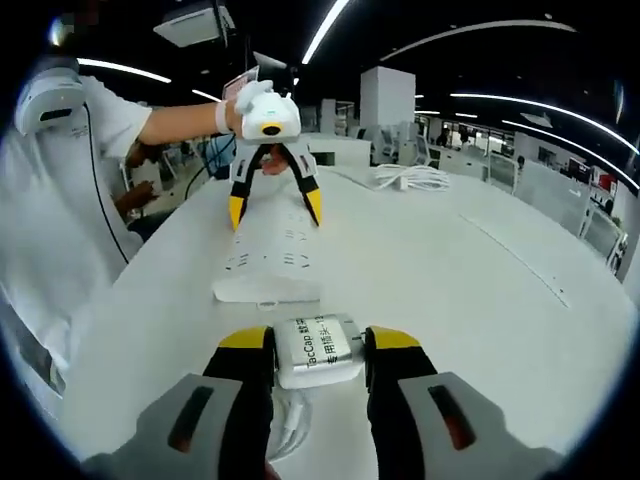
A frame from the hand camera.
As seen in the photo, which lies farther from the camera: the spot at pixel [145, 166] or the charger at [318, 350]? The spot at pixel [145, 166].
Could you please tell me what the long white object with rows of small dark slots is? It looks like a power strip.
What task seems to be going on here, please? Handling a plug and a power strip with hand-held grippers, perhaps to plug it in.
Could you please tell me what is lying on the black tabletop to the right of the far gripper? The tabletop is actually white, and a bundle of white cable is lying there.
